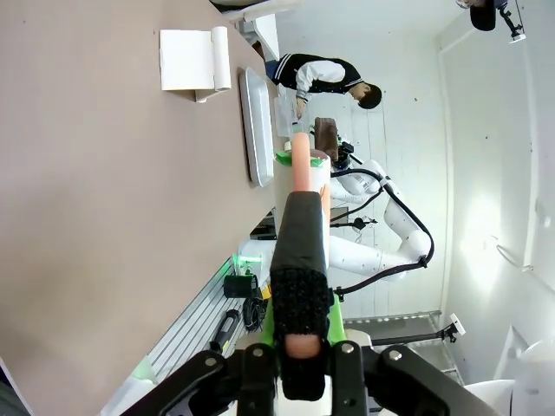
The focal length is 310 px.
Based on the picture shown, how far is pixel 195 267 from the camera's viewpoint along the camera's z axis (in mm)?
519

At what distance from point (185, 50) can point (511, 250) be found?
2.83 m

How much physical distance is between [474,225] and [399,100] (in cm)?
177.8

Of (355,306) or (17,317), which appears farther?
(355,306)

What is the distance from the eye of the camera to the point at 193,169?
1.763 ft

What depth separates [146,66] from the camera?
1.248ft

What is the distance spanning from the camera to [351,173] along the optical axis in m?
1.31

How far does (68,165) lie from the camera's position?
9.88 inches

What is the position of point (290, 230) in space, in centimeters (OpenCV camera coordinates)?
(0.5, 0.7, 12.3)

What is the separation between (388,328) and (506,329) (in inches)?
85.29

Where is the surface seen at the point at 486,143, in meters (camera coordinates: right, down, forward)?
(2.018, -0.668, 2.518)

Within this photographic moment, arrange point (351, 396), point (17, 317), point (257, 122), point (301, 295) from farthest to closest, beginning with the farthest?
point (257, 122), point (17, 317), point (301, 295), point (351, 396)

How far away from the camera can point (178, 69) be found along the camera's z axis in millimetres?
431

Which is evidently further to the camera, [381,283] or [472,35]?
[381,283]

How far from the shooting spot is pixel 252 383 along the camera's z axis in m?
0.08

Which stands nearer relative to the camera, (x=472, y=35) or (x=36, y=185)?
(x=36, y=185)

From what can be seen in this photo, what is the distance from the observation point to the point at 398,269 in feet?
3.43

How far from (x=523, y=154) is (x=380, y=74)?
7.175 ft

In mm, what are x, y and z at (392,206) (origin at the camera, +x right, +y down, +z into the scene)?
(469, -24, 1230)

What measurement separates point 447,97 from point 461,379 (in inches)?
134.15

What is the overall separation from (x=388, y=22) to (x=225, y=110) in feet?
11.49

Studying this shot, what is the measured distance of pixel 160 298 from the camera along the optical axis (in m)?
0.40

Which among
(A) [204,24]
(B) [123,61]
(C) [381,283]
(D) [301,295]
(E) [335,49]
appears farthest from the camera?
(C) [381,283]
